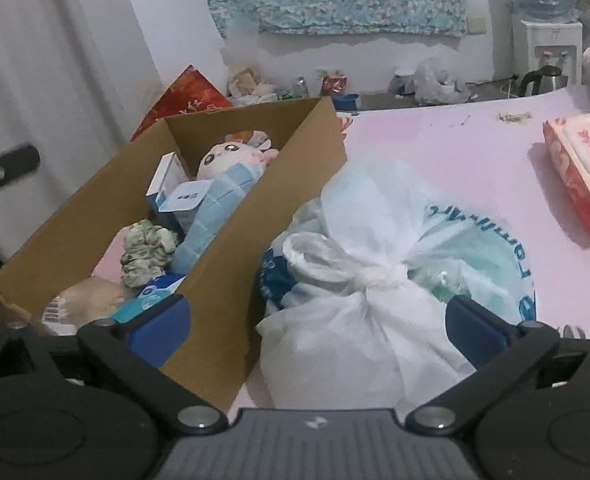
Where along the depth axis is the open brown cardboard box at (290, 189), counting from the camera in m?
The open brown cardboard box at (290, 189) sits about 0.397 metres away.
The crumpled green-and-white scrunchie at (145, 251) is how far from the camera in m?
0.437 metres, roughly.
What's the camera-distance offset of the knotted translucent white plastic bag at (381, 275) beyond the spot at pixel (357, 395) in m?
The knotted translucent white plastic bag at (381, 275) is 0.038 metres farther back.
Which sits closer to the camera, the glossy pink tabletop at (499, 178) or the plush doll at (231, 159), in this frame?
The glossy pink tabletop, by the look of it.
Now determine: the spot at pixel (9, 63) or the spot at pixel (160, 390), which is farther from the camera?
Looks like the spot at pixel (9, 63).
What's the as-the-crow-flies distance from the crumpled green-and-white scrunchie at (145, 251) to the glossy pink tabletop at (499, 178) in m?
They're about 0.415 metres apart.
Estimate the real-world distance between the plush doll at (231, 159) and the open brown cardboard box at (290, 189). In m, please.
About 0.151 metres.
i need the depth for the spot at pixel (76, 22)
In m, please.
The camera is 1.363 metres from the spot at pixel (76, 22).
